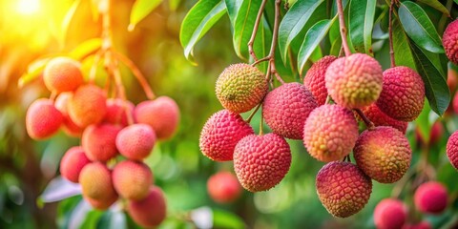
The green leaf @ [313, 41] is how far from the cluster of lychees @ [104, 139]?
Estimated: 27.2 centimeters.

The lychee fruit @ [354, 80] is how far from the bunch of lychee fruit @ [320, 126]?
Estimated: 3.2 centimeters.

The unripe lychee @ [383, 154] is how far from the surface at [255, 156]?
Estimated: 7.8 centimeters.

The surface at [60, 67] is how far from the surface at [326, 142]?
Estimated: 34.5 centimeters.

Which of the surface at [60, 67] and the unripe lychee @ [383, 154] is the camera farther from?
The farther one is the surface at [60, 67].

Distance of the lychee fruit @ [354, 80] from the lens?
I'd estimate 50.8 centimeters.

